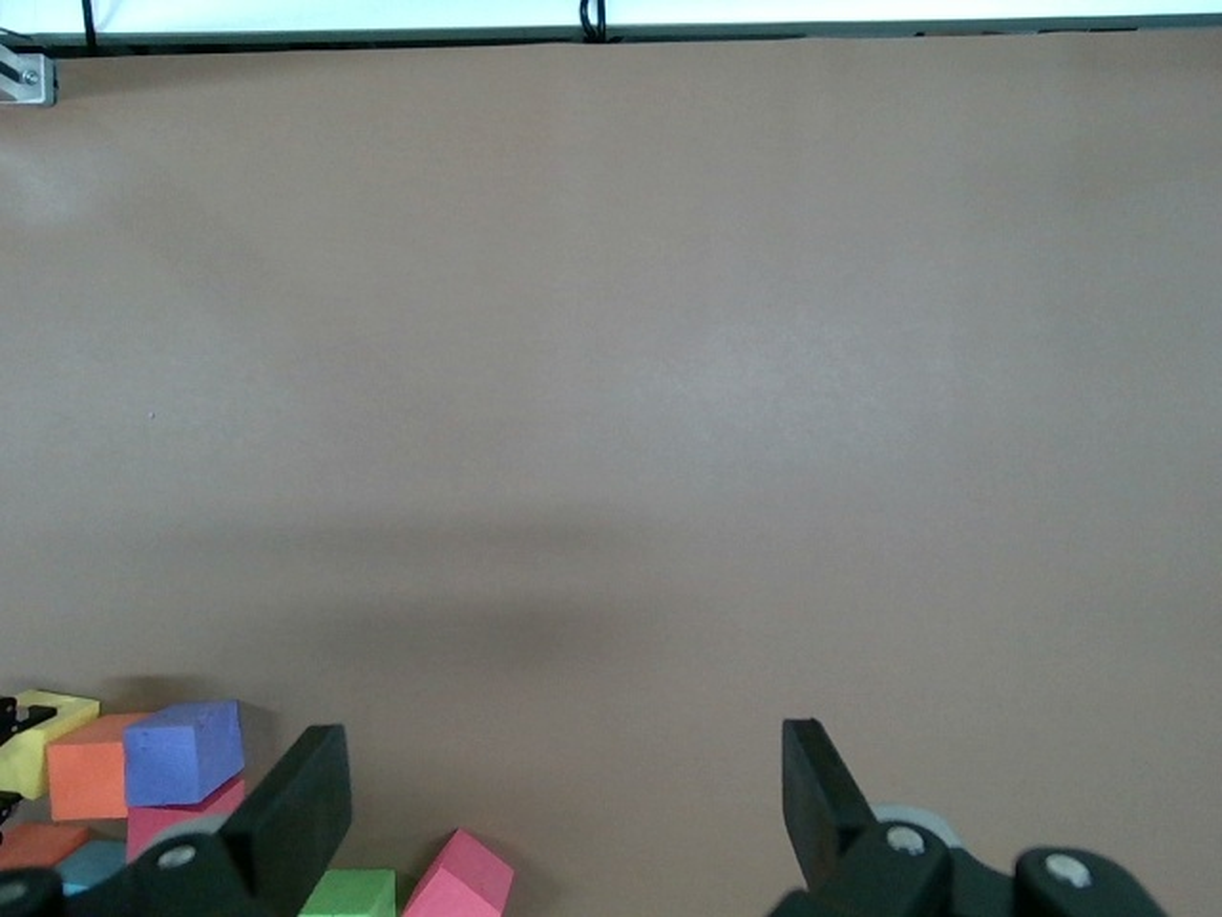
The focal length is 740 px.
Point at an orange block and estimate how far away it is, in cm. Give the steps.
Position in the image: (83, 759)
Edges: (97, 721), (97, 818)
Size in pixels = 818 − 721 = 97 px
Real size ≈ 7.4 cm
Distance from the camera = focal length × real size ÷ size in pixels = 740 × 7.4 ÷ 97 = 56.5 cm
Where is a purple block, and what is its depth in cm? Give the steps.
Position in the image: (184, 749)
Edges: (180, 706), (186, 803)
Size in pixels = √((186 − 180)² + (803 − 706)²) = 97 px
Real size ≈ 7.7 cm
Distance from the camera = focal length × real size ÷ size in pixels = 740 × 7.7 ÷ 97 = 58.7 cm
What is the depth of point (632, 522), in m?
0.606
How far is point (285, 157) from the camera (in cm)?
61.5
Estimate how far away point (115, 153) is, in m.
0.622
